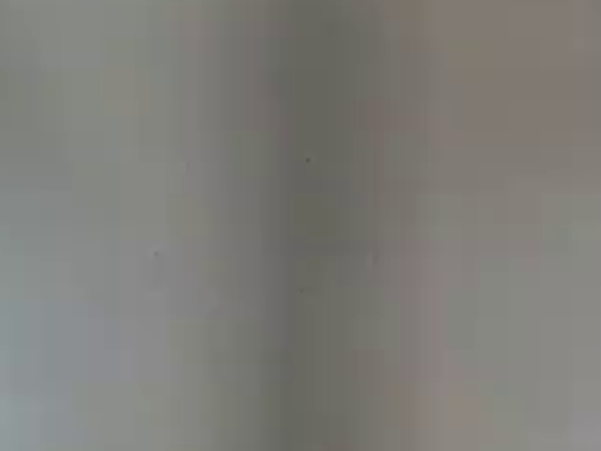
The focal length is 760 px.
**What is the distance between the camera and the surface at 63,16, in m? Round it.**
0.70

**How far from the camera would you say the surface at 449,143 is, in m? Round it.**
0.64

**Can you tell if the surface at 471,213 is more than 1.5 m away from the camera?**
No.

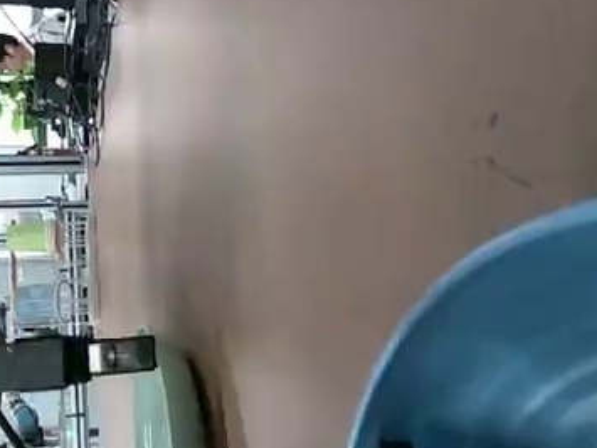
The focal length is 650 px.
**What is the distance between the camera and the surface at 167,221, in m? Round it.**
0.53

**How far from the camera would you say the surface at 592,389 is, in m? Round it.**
0.12

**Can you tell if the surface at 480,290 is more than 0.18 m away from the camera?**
No.

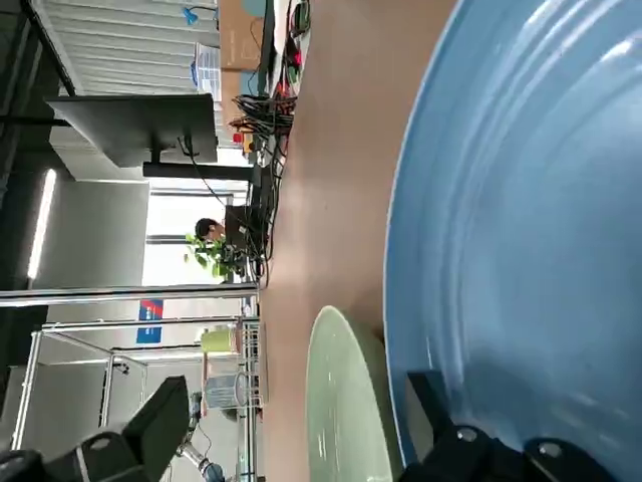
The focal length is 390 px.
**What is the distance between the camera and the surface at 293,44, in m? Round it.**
0.62

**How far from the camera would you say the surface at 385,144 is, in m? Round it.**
0.23

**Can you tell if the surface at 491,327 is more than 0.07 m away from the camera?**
Yes.

